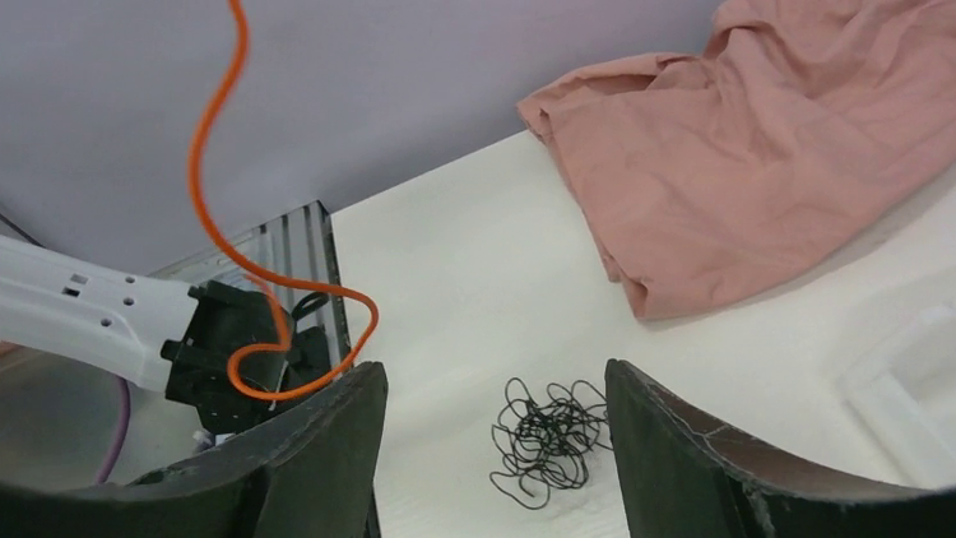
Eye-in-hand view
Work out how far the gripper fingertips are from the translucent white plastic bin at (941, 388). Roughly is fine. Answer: 0.36 meters
